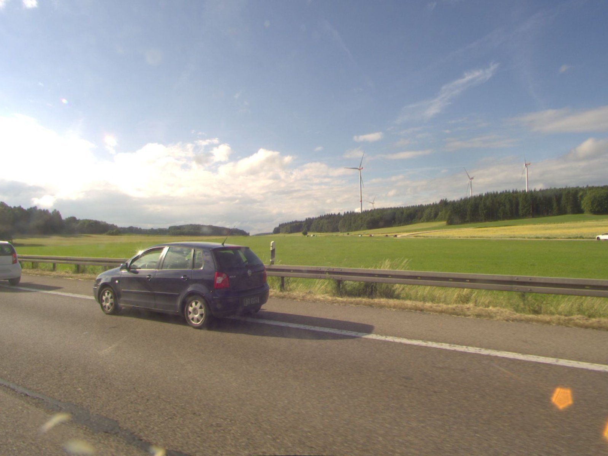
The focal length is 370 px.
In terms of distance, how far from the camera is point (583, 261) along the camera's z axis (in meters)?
41.3

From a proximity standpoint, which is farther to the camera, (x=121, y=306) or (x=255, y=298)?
(x=121, y=306)

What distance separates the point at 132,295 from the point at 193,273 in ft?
5.46

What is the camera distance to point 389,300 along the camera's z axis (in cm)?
860

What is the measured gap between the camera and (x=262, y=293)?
6.64 metres

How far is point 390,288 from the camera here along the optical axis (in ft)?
31.9

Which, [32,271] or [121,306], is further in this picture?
[32,271]

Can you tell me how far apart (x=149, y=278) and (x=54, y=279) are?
381 inches

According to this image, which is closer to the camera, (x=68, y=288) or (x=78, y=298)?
(x=78, y=298)

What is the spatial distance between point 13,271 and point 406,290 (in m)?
12.4

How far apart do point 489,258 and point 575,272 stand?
16776 millimetres

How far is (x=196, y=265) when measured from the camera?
21.0ft

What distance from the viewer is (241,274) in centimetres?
630

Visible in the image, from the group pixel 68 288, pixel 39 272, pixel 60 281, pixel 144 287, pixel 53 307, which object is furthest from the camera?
pixel 39 272

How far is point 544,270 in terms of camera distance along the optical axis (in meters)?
32.9

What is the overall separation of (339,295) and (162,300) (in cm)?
439

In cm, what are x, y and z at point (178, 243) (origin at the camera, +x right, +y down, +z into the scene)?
(-243, 28, 711)

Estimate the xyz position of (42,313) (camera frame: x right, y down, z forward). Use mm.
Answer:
(-5351, 1676, 7439)

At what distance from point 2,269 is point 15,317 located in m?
6.23

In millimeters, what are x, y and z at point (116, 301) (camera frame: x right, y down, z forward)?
(-3745, 1419, 7306)

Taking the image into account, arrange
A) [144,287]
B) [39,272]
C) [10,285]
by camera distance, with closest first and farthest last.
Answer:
[144,287] < [10,285] < [39,272]

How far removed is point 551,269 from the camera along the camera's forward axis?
112 feet

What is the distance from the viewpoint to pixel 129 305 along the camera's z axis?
23.3ft
